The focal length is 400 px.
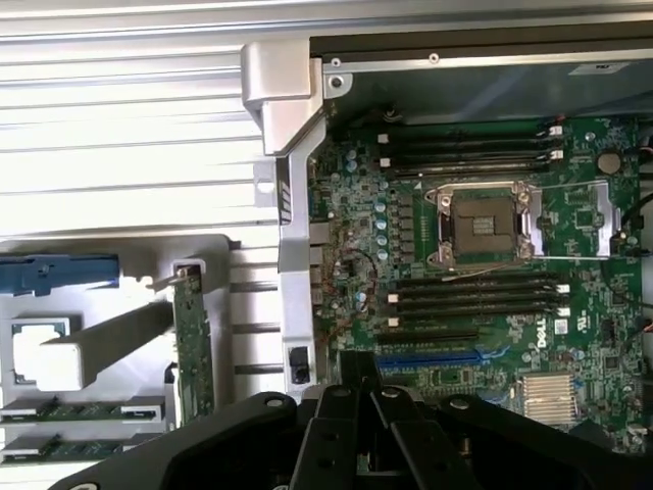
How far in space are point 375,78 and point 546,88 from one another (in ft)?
0.425

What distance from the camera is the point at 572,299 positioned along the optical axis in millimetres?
359

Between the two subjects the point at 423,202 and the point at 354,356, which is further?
the point at 423,202

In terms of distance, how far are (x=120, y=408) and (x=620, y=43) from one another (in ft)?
1.499

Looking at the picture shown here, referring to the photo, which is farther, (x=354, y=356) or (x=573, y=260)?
(x=573, y=260)

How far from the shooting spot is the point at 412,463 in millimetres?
75

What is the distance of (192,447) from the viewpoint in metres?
0.083

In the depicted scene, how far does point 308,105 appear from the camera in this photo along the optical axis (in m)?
0.208

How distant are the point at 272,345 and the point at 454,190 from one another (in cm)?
21.9

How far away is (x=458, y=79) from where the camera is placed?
232 mm

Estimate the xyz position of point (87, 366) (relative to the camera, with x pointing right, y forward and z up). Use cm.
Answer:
(-14.5, 24.1, -7.1)

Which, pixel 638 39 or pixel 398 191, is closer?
pixel 638 39

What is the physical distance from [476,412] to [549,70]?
0.703ft

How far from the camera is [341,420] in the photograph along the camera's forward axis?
0.306 ft

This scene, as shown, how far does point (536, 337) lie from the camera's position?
0.361 metres

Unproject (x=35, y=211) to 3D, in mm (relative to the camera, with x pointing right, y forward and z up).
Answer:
(-276, 378, 36)

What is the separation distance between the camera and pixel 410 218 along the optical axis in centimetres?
35.2

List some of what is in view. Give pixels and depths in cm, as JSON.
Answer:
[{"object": "processor socket", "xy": [485, 219], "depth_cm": 35.5}, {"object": "taller green expansion card", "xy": [192, 347], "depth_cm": 32.1}]
